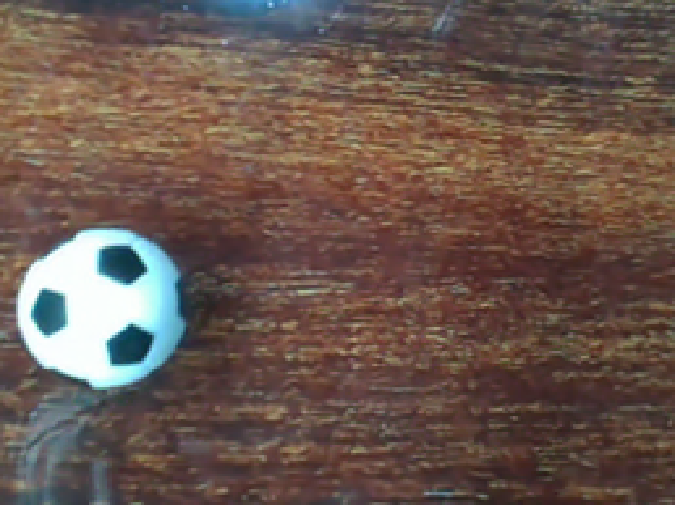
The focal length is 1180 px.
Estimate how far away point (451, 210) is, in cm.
30.4
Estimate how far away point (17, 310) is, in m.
0.279
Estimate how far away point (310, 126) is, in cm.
29.7
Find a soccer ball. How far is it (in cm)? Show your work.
Location: (98, 310)
Endpoints: (35, 355), (173, 264)
Span in pixels = sqrt((173 - 35)^2 + (355 - 264)^2) = 165 px
Physical span: about 3.4 cm
Depth = focal length * physical span / span in pixels = 1180 * 3.4 / 165 = 24.3 cm
